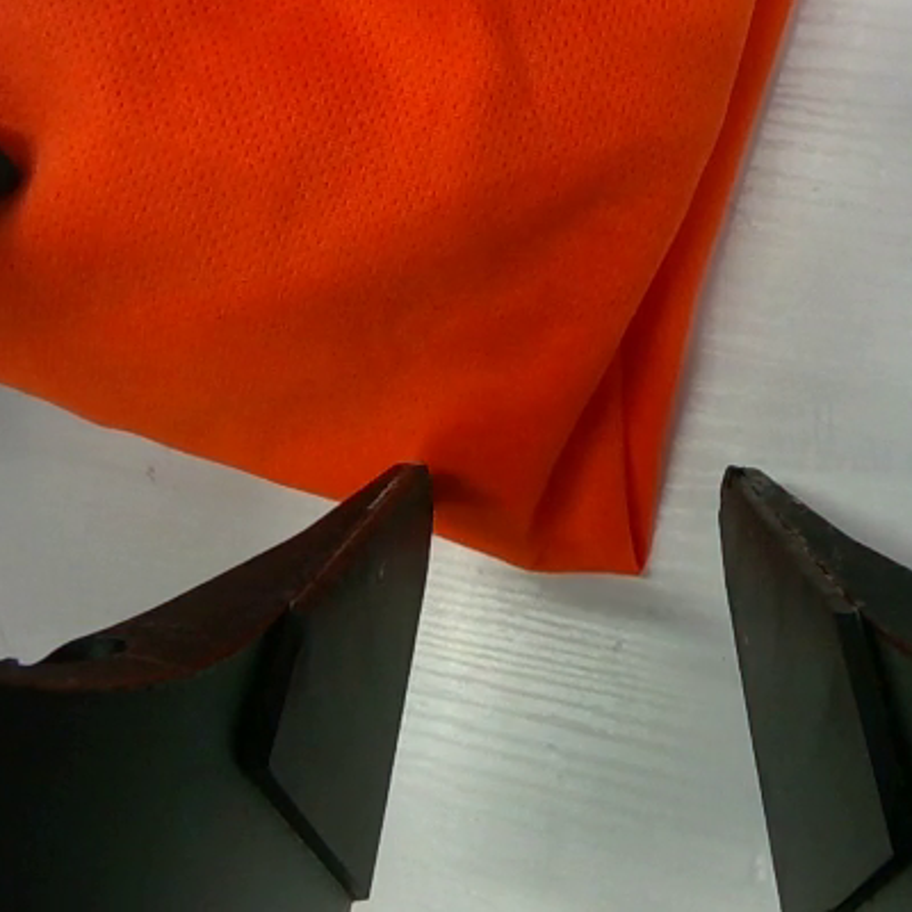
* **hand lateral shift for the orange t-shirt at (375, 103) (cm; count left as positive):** 2.8
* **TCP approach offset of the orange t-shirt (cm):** 2.8
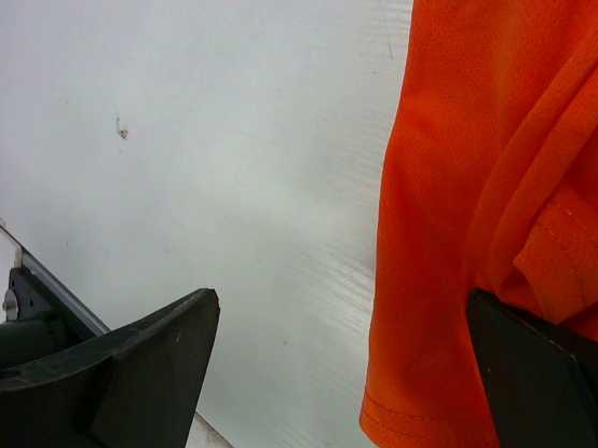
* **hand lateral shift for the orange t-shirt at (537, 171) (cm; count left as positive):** -5.2
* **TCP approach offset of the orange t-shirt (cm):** 0.5
